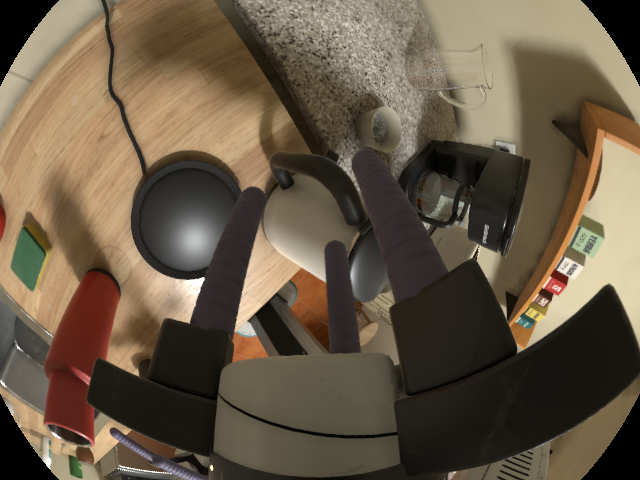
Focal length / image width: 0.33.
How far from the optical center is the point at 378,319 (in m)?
2.185

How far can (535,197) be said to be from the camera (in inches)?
20.63

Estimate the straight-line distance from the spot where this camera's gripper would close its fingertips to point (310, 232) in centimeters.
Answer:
11.2

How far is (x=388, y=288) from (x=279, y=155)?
0.762 ft

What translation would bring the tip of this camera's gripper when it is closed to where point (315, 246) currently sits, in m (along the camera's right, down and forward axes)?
(-0.003, 0.033, 0.104)

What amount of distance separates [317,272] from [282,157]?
14.4 cm

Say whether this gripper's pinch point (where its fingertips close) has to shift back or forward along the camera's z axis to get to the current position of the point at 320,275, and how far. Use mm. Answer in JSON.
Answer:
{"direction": "forward", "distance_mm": 121}

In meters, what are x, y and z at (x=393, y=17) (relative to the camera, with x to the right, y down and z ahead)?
(0.190, -0.576, 0.312)

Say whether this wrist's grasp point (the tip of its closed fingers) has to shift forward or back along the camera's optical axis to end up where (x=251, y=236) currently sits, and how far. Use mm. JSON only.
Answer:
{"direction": "back", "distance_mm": 41}

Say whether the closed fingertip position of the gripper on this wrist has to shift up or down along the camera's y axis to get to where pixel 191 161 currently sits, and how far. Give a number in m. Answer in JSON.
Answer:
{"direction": "up", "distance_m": 0.078}

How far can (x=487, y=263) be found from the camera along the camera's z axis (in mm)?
1012

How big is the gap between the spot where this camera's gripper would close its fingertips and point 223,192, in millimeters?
204

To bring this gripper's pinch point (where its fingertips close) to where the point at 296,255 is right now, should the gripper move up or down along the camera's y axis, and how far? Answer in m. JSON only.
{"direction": "down", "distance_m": 0.046}

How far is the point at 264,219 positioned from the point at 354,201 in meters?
0.186

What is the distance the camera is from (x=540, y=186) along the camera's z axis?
1.568 feet

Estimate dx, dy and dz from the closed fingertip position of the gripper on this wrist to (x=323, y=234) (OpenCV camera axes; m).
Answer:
(0.006, 0.019, 0.096)

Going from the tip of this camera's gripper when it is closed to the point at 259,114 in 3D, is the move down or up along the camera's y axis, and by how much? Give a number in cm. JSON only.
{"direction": "up", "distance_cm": 16.7}

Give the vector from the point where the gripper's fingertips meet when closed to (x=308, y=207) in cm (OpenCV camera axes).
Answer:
(-1.3, -1.5, 12.4)

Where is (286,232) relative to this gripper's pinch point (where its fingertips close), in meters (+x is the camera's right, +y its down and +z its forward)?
(-0.043, 0.015, 0.147)

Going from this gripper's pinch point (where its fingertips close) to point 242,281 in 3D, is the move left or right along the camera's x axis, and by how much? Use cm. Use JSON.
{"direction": "left", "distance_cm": 3.0}
